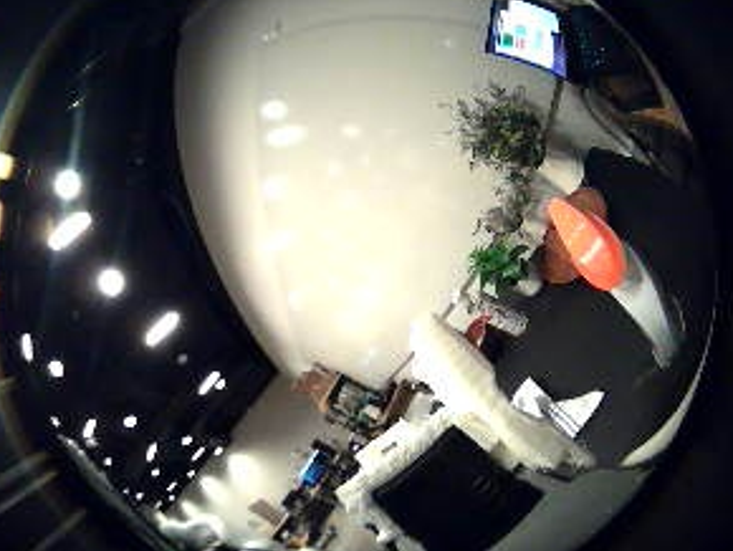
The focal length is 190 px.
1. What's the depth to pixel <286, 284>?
1667 mm.
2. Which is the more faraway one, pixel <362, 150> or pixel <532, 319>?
Pixel <362, 150>.
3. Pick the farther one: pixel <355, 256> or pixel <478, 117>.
Pixel <355, 256>.
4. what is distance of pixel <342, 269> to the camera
1183 mm.
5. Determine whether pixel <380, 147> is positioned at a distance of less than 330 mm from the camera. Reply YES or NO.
NO.
